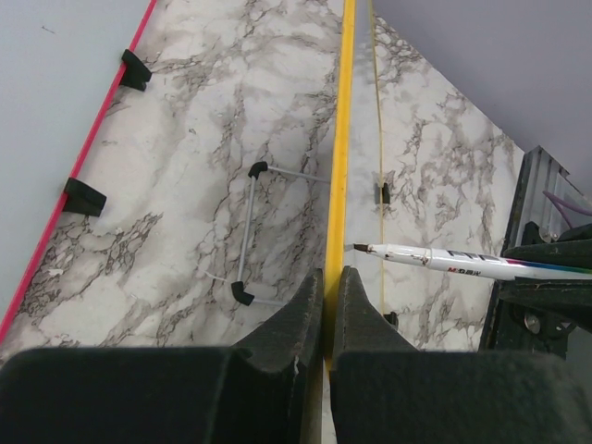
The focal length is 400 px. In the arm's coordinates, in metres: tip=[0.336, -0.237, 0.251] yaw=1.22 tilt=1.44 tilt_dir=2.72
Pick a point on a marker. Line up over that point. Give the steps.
Marker: at (473, 264)
Where the gripper would land: (205, 382)
Offset right in the image ~ 0.068 m
Offset up in the image ~ 0.018 m
Image right, in the arm's axes = (cos(yaw), sin(yaw)) = (cos(1.22), sin(1.22)) = (0.344, 0.939)
Image up, in the arm's axes = (-sin(yaw), cos(yaw)) = (-0.939, 0.344)
Move = offset right * image right + offset up * image up = 0.068 * (0.344, 0.939) + 0.018 * (-0.939, 0.344) = (0.006, 0.070) m
Goal = tip + move = (0.336, -0.237) + (0.006, 0.070) = (0.342, -0.167) m
Distance to move = sqrt(0.006**2 + 0.070**2) = 0.070 m
Lined up to begin with (within 0.02 m)? 0.070 >= 0.02, so no
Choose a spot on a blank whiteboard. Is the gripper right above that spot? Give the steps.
Blank whiteboard: at (40, 48)
Where the gripper would land: (205, 382)
Offset right in the image ~ -0.171 m
Offset up in the image ~ 0.200 m
Image right, in the arm's axes = (cos(yaw), sin(yaw)) = (cos(1.22), sin(1.22)) = (0.344, 0.939)
Image up, in the arm's axes = (-sin(yaw), cos(yaw)) = (-0.939, 0.344)
Move = offset right * image right + offset up * image up = -0.171 * (0.344, 0.939) + 0.200 * (-0.939, 0.344) = (-0.247, -0.092) m
Goal = tip + move = (0.336, -0.237) + (-0.247, -0.092) = (0.089, -0.329) m
Distance to move = sqrt((-0.247)**2 + (-0.092)**2) = 0.264 m
Lined up (within 0.02 m)? 0.264 >= 0.02, so no
